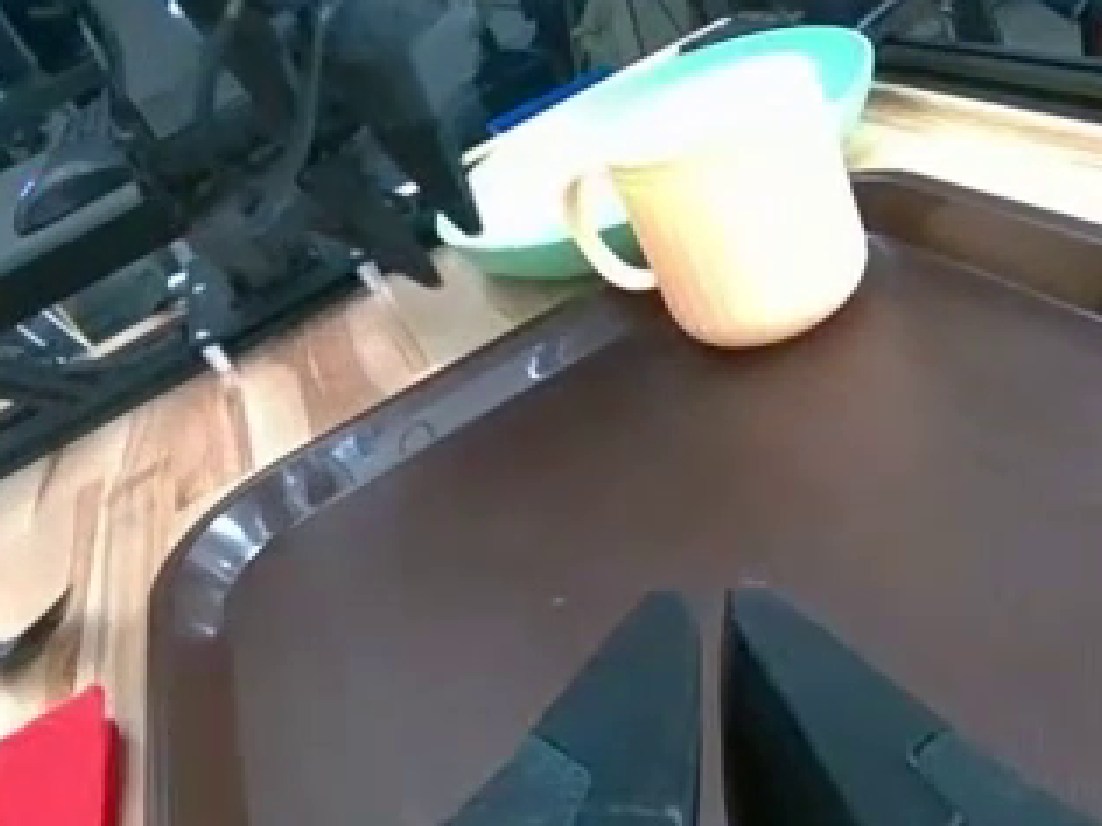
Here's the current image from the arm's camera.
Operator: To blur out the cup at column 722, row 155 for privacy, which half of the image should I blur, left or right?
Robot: right
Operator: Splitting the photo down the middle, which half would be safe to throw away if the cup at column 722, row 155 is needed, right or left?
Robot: left
